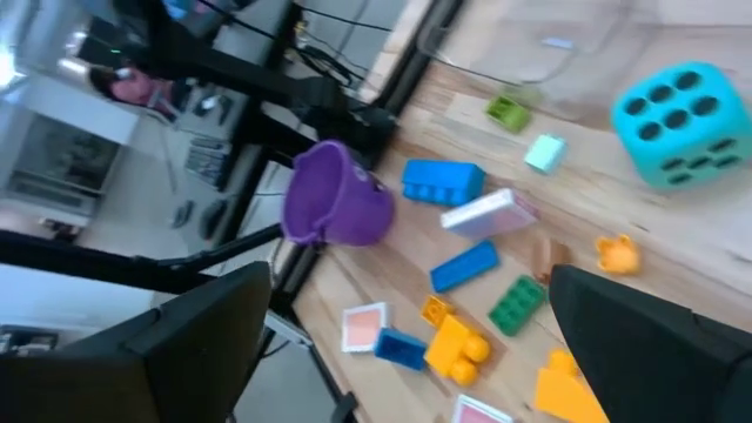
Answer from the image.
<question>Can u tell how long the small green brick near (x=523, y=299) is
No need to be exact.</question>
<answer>65mm</answer>
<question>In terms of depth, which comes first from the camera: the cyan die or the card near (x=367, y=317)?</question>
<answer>the cyan die</answer>
